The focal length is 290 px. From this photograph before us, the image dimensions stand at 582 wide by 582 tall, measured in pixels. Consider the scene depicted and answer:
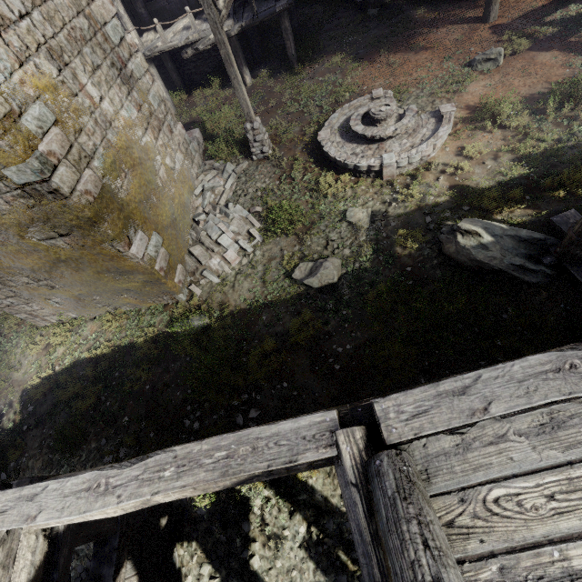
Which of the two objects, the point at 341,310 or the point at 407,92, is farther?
the point at 407,92

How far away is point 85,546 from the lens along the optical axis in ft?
22.2

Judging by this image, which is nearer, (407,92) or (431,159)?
(431,159)

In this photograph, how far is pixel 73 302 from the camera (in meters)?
9.02

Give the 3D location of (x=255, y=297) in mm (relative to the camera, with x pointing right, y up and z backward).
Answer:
(-991, -193, -8234)

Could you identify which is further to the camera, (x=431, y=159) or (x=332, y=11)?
(x=332, y=11)

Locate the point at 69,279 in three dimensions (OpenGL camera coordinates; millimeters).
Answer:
(-6079, 312, -7988)

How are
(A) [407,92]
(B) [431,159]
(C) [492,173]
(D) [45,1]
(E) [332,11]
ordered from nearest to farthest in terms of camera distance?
(D) [45,1] < (C) [492,173] < (B) [431,159] < (A) [407,92] < (E) [332,11]

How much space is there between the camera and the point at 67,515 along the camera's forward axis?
3.00 metres

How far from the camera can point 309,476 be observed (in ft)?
19.3

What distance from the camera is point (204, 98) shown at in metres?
15.5

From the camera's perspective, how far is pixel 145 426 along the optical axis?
7172 millimetres

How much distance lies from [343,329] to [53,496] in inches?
220

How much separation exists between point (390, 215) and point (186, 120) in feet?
39.6

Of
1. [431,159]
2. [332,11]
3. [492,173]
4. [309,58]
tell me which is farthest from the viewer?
[332,11]

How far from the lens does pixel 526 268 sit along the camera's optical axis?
5.99 m

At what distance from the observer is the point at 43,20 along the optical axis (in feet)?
18.7

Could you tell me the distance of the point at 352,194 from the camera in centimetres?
902

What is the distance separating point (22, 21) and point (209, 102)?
34.6 feet

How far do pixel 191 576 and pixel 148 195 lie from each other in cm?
895

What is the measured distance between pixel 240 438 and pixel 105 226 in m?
5.80

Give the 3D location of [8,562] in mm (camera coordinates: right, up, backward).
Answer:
(-3222, -3097, -3320)

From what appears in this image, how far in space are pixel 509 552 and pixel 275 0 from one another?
17521 mm
